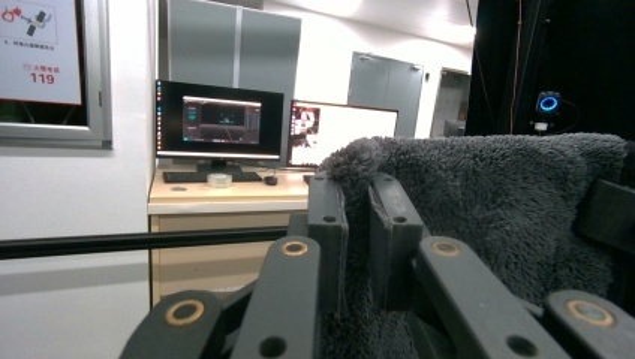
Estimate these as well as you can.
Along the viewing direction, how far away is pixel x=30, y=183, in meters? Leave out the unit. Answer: 1.006
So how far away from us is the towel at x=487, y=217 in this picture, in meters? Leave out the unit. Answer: 0.133
